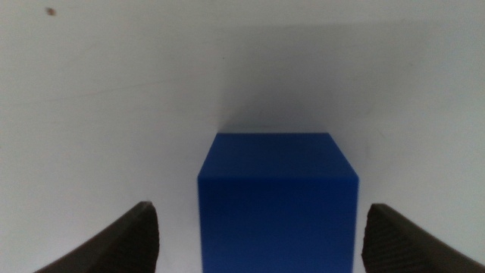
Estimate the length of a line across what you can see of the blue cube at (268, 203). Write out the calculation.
Physical size ≈ 5.5 cm
Edges: (198, 203), (357, 203)
Apparent size = 357 - 198 = 159 px
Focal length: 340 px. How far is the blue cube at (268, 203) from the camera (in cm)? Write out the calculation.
Depth = focal length * physical size / apparent size = 340 * 5.5 / 159 = 11.8 cm
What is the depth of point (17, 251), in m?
0.203
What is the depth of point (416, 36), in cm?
15.3
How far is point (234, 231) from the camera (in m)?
0.119
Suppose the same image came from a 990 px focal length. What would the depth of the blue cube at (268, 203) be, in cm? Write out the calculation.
Depth = focal length * physical size / apparent size = 990 * 5.5 / 159 = 34.2 cm
